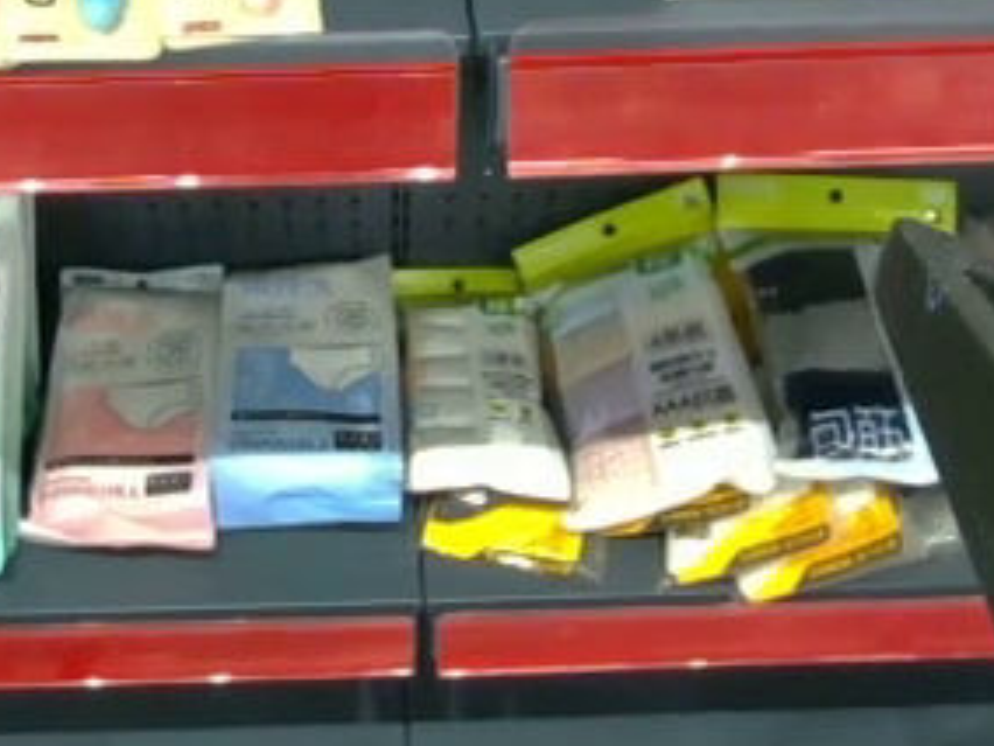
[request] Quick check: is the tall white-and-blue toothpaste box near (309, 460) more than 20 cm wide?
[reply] nope
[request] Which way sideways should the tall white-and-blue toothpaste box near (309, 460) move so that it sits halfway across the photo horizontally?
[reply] right
